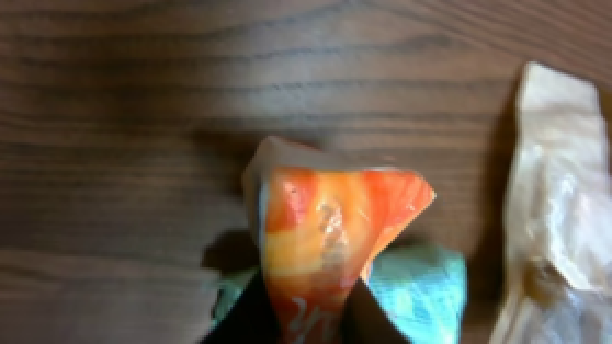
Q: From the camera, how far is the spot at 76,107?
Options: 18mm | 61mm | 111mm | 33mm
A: 111mm
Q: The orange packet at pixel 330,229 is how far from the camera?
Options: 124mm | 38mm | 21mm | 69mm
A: 69mm
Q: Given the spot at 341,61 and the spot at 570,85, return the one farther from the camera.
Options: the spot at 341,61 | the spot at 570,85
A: the spot at 570,85
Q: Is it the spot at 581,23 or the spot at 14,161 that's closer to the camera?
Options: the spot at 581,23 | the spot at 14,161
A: the spot at 14,161
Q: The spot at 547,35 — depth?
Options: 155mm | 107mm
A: 155mm
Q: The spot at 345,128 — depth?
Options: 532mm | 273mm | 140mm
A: 140mm
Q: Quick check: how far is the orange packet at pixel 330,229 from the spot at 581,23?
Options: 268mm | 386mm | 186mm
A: 186mm
